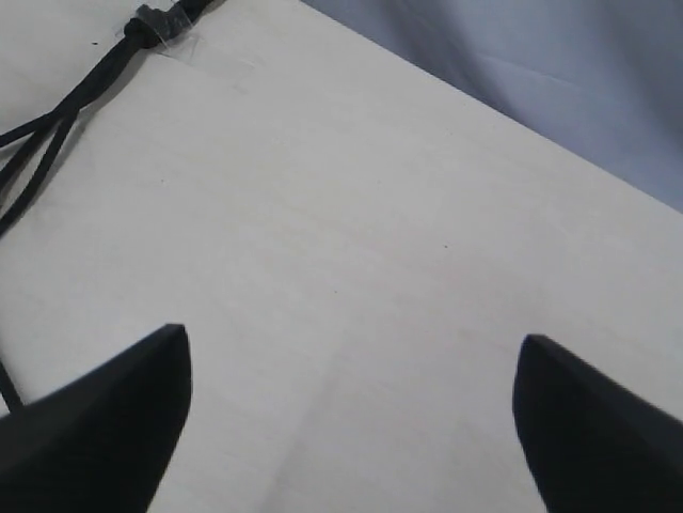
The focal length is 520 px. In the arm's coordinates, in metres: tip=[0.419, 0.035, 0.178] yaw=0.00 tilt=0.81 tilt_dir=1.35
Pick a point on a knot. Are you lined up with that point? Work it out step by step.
Knot: pixel (161, 26)
Spot straight below the gripper: (255, 438)
Gap right in the image: about -0.089 m
Gap up in the image: about 0.282 m
Image right, in the arm's axes = (cos(yaw), sin(yaw)) = (cos(0.00), sin(0.00)) = (1.000, 0.000)
Image up, in the arm's axes = (-sin(yaw), cos(yaw)) = (0.000, 1.000)
Move = gap right * image right + gap up * image up = -0.089 * (1.000, 0.000) + 0.282 * (0.000, 1.000) = (-0.089, 0.282) m
Goal = tip + move = (0.419, 0.035) + (-0.089, 0.282) = (0.330, 0.317) m
Length of the move = sqrt((-0.089)^2 + 0.282^2) = 0.296 m
Lined up (within 0.02 m)? 0.296 >= 0.02, so no
